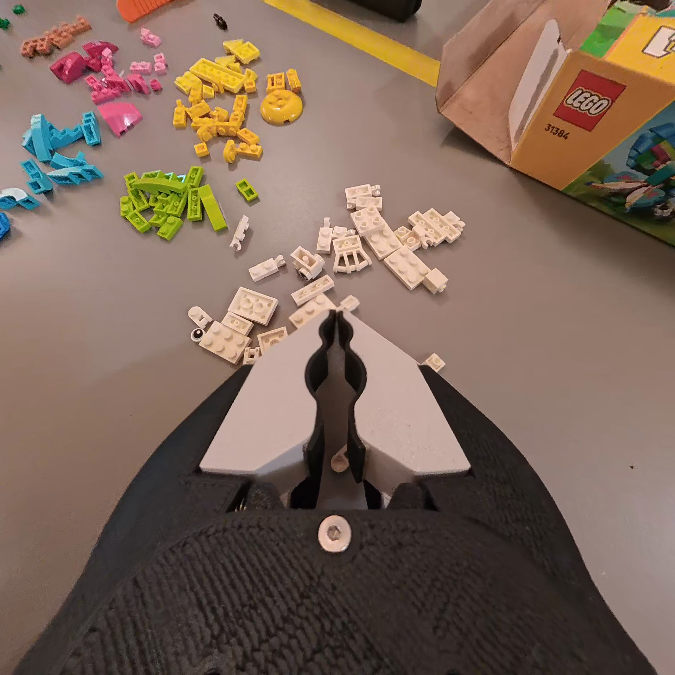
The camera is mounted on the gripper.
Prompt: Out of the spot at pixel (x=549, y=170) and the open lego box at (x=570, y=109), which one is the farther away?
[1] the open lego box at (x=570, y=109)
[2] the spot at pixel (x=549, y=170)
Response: [2] the spot at pixel (x=549, y=170)

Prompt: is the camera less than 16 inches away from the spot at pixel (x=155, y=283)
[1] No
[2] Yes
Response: [2] Yes

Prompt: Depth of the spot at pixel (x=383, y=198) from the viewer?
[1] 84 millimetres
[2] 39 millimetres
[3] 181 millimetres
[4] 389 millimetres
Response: [3] 181 millimetres

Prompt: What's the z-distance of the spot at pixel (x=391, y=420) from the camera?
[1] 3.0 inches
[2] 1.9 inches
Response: [1] 3.0 inches

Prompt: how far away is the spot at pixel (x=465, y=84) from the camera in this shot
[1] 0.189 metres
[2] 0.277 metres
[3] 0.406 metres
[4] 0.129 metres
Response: [1] 0.189 metres

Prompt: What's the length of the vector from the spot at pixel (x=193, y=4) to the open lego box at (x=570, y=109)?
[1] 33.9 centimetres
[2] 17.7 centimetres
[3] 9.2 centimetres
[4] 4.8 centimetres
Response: [1] 33.9 centimetres

